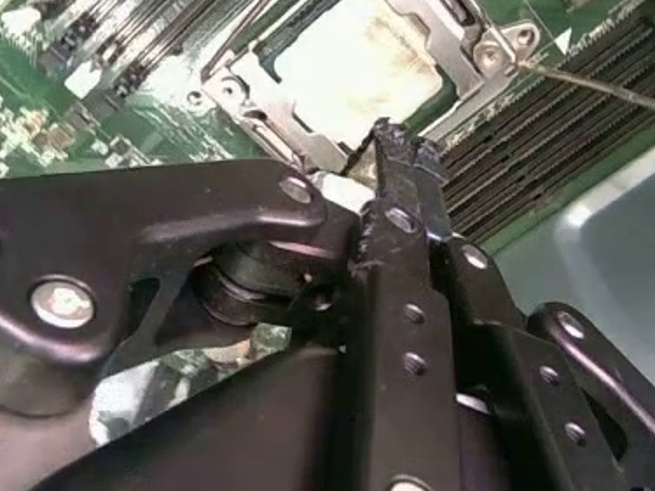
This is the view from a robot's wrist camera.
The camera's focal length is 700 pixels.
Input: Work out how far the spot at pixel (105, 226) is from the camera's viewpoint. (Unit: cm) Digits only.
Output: 8
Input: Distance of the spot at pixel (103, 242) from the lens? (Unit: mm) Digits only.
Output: 81
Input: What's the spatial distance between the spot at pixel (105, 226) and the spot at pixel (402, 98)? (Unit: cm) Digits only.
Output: 15
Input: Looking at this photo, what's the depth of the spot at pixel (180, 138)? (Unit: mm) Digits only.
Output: 237
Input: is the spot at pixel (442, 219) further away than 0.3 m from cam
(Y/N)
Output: N
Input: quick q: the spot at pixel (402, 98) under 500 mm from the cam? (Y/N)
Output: Y
